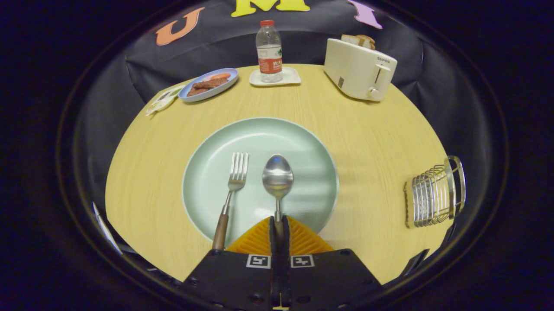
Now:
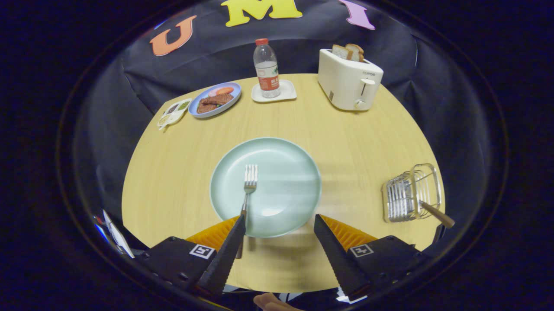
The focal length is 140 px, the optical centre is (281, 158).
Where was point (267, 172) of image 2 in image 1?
[261, 161]
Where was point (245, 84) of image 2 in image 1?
[244, 71]
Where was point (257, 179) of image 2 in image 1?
[247, 172]
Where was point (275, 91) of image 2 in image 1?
[277, 76]
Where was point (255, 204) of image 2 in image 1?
[242, 205]
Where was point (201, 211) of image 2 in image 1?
[174, 210]
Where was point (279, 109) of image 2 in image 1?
[281, 93]
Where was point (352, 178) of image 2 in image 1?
[372, 173]
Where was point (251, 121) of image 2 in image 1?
[246, 104]
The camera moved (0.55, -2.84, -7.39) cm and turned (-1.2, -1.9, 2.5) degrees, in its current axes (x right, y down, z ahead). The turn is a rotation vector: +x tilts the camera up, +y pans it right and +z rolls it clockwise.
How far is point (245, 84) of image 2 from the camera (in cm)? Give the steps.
Same point in image 1: (244, 71)
Lens distortion: too large to triangulate
Depth ≈ 48.4 cm
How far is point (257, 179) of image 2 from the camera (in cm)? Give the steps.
Same point in image 1: (247, 172)
Lens distortion: small
With the camera's turn undone = (247, 172) rotated by (1.2, 1.9, -2.5) degrees = (253, 170)
Shift in y = 170 - 179 = -9 px, too small to triangulate
Depth ≈ 27.0 cm
